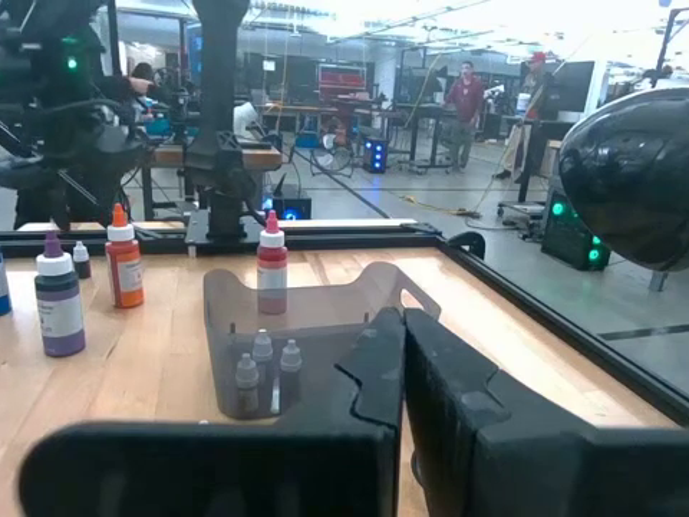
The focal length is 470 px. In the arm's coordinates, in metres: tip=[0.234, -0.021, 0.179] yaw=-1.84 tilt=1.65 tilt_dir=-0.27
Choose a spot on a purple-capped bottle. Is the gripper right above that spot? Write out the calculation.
Purple-capped bottle: at (58, 279)
Spot straight below the gripper: below the image
Error right in the image: about -0.283 m
Error up in the image: about 0.310 m
Image right, in the arm's axes = (cos(yaw), sin(yaw)) = (cos(-1.84), sin(-1.84)) = (-0.266, -0.964)
Image up, in the arm's axes = (-sin(yaw), cos(yaw)) = (0.964, -0.266)
Move = error right * image right + error up * image up = -0.283 * (-0.266, -0.964) + 0.310 * (0.964, -0.266) = (0.374, 0.190) m
Goal = tip + move = (0.234, -0.021) + (0.374, 0.190) = (0.608, 0.169) m
Distance to move = sqrt(0.374^2 + 0.190^2) = 0.419 m
Lined up (within 0.02 m)? 0.419 >= 0.02, so no
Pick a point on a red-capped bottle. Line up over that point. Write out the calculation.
Red-capped bottle: at (272, 250)
Spot straight below the gripper: below the image
Error right in the image: about -0.099 m
Error up in the image: about 0.415 m
Image right, in the arm's axes = (cos(yaw), sin(yaw)) = (cos(-1.84), sin(-1.84)) = (-0.266, -0.964)
Image up, in the arm's axes = (-sin(yaw), cos(yaw)) = (0.964, -0.266)
Move = error right * image right + error up * image up = -0.099 * (-0.266, -0.964) + 0.415 * (0.964, -0.266) = (0.426, -0.015) m
Goal = tip + move = (0.234, -0.021) + (0.426, -0.015) = (0.660, -0.036) m
Distance to move = sqrt(0.426^2 + (-0.015)^2) = 0.426 m
Lined up before moving (within 0.02 m)? 0.426 >= 0.02, so no
